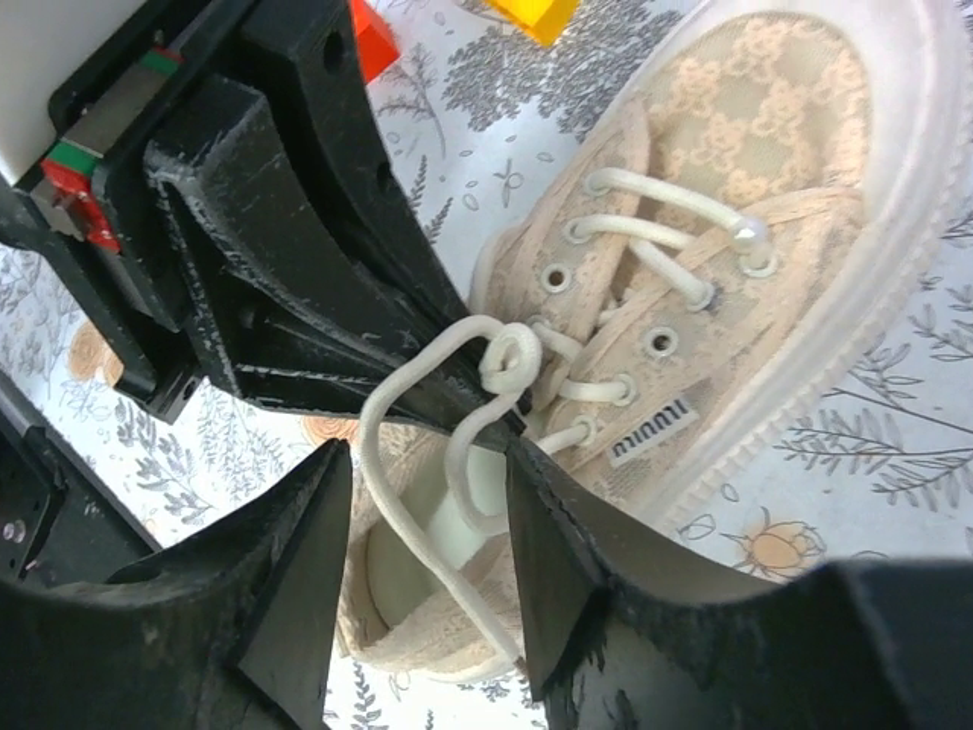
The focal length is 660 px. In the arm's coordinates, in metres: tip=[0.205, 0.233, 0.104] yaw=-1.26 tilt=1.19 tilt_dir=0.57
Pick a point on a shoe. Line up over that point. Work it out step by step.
Shoe: at (707, 266)
Where the gripper would land: (584, 480)
Gap right in the image ≈ 0.055 m
Gap up in the image ≈ 0.048 m
Image right, in the arm's axes = (cos(yaw), sin(yaw)) = (cos(-1.26), sin(-1.26)) = (0.306, -0.952)
Image up, in the arm's axes = (-sin(yaw), cos(yaw)) = (0.952, 0.306)
Move = gap right × image right + gap up × image up = 0.055 × (0.306, -0.952) + 0.048 × (0.952, 0.306) = (0.063, -0.038) m
New position = tip + move = (0.205, 0.233) + (0.063, -0.038) = (0.268, 0.195) m
Length of the move = √(0.063² + (-0.038)²) = 0.074 m
Lined up before moving (within 0.02 m)? 0.074 ≥ 0.02, so no
